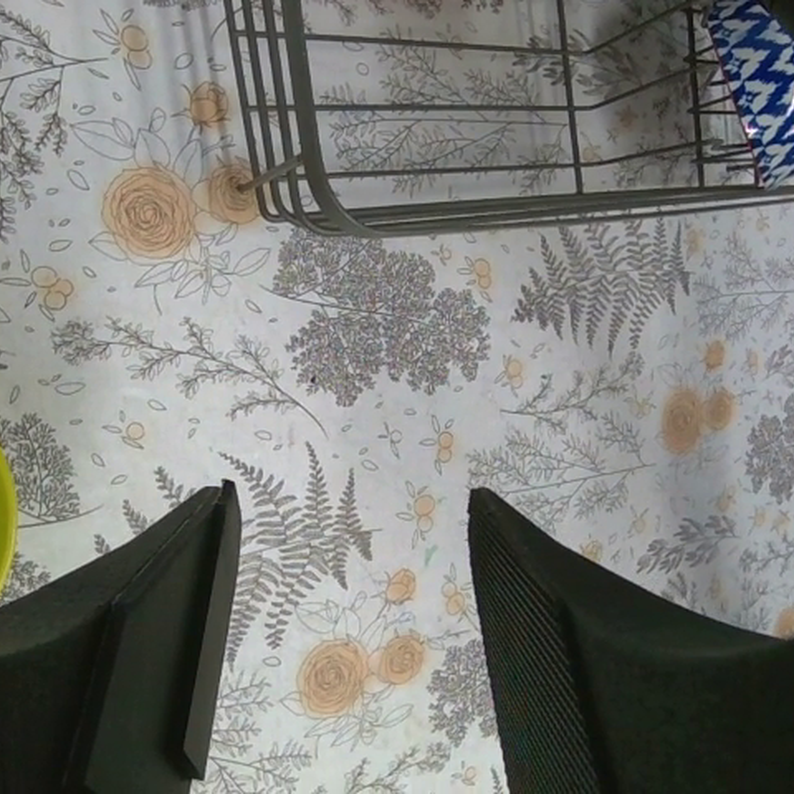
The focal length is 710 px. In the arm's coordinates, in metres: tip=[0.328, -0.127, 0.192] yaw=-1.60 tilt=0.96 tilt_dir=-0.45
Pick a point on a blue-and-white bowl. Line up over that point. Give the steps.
Blue-and-white bowl: pixel (786, 95)
Spot straight below the gripper: (143, 437)
Gap right in the picture ≈ 0.290 m
Gap up in the picture ≈ 0.167 m
Picture right, in the arm's axes = (cos(yaw), sin(yaw)) = (cos(-1.60), sin(-1.60)) = (-0.029, -1.000)
Picture up, in the arm's axes = (-sin(yaw), cos(yaw)) = (1.000, -0.029)
Move = gap right * picture right + gap up * picture up = 0.290 * (-0.029, -1.000) + 0.167 * (1.000, -0.029) = (0.159, -0.295) m
Target = tip + move = (0.328, -0.127) + (0.159, -0.295) = (0.487, -0.422) m
Length of the move = sqrt(0.159^2 + (-0.295)^2) = 0.335 m
Already lined up (within 0.02 m)? 0.335 >= 0.02, so no
